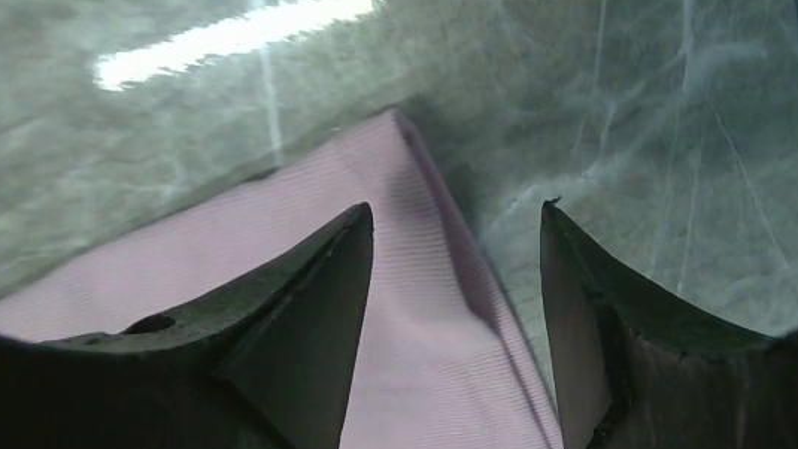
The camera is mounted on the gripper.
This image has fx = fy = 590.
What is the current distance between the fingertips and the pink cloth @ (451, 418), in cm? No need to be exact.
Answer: 9 centimeters
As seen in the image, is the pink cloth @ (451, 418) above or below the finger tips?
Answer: below
